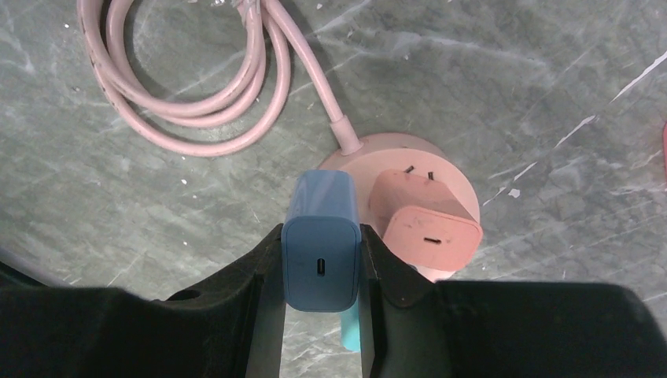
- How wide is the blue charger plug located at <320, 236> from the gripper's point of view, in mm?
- My estimate is 27 millimeters.
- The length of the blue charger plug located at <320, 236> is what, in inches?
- It measures roughly 2.2 inches.
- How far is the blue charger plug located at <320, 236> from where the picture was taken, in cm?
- About 11.8 centimeters from the camera.
